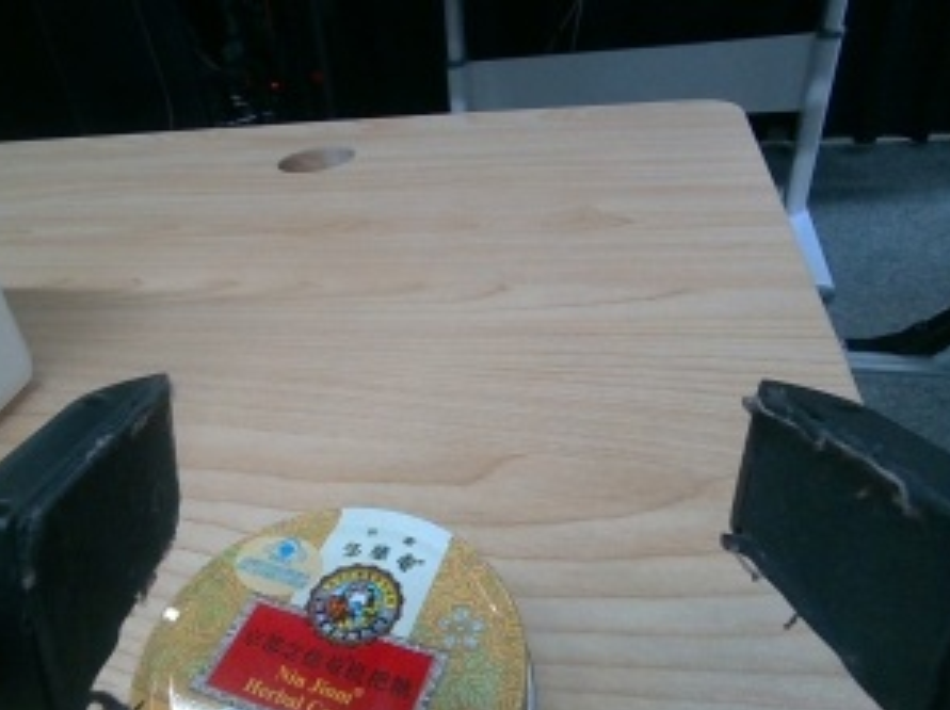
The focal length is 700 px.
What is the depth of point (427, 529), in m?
0.141
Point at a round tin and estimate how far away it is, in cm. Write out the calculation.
Location: (337, 654)
Edges: (151, 638), (522, 638)
Apparent size = 522 - 151 = 371 px
Physical size ≈ 6.7 cm
Depth = focal length × physical size / apparent size = 700 × 6.7 / 371 = 12.6 cm
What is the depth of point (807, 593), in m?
0.079
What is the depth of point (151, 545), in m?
0.086
